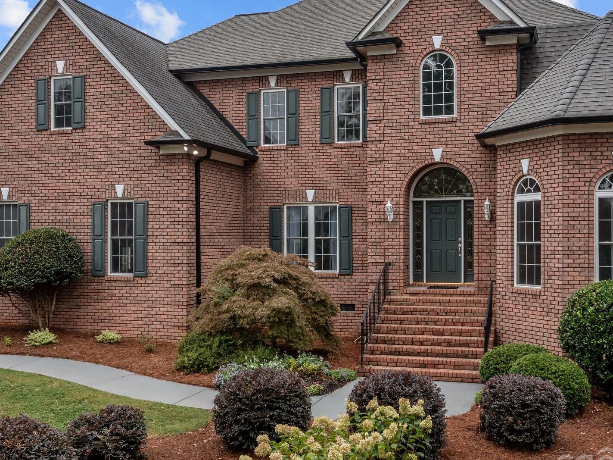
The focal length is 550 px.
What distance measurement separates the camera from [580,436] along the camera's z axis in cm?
663

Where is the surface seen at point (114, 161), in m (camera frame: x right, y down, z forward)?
(-4.39, -1.59, 13.10)

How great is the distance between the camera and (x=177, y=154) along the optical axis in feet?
40.8

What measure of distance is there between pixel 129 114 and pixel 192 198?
2480 mm

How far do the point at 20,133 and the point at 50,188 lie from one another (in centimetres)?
163

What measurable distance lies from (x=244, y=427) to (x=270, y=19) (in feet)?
44.0

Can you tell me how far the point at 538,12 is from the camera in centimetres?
1343

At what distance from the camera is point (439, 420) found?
5.97m

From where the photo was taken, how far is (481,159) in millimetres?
11363

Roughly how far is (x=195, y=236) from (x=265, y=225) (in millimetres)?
2163

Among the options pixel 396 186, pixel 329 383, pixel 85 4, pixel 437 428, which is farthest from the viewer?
pixel 85 4

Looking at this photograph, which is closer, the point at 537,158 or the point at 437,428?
the point at 437,428

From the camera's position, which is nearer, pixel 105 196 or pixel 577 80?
pixel 577 80

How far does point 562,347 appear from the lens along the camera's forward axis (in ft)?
27.0

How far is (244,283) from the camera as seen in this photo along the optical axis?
10074 millimetres

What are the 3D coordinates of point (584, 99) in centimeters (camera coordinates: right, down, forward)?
(484, -227, 910)

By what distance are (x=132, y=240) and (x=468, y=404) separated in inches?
328

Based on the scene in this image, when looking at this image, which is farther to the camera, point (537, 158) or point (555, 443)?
point (537, 158)

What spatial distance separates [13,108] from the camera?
1404 centimetres

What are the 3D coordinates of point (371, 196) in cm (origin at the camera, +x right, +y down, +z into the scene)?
(147, -74, 1215)

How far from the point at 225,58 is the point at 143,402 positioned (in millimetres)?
9442

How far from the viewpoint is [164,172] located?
12.6 meters

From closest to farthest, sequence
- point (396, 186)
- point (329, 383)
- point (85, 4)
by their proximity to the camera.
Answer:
point (329, 383) → point (396, 186) → point (85, 4)
